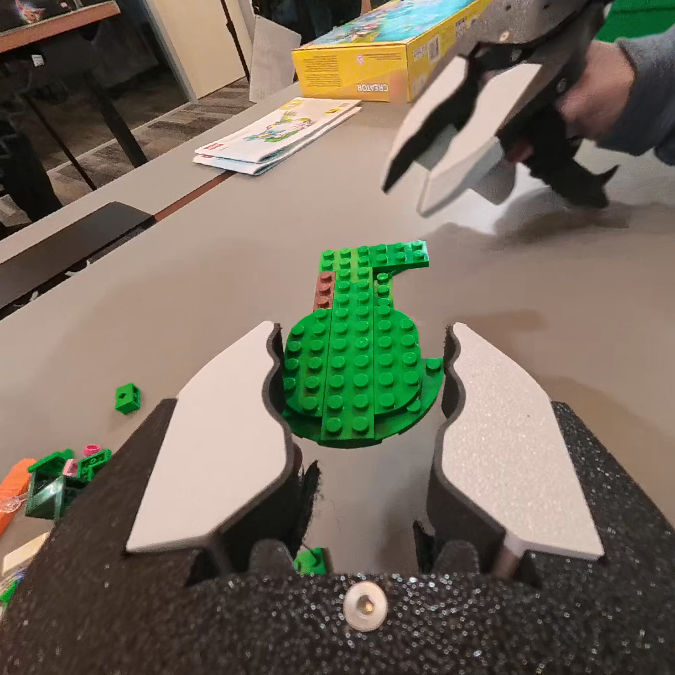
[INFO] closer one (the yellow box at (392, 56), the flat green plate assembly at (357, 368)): flat green plate assembly
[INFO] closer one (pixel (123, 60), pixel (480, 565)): pixel (480, 565)
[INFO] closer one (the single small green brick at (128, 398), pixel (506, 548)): pixel (506, 548)
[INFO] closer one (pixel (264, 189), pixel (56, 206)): pixel (264, 189)
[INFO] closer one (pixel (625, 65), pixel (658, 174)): pixel (625, 65)
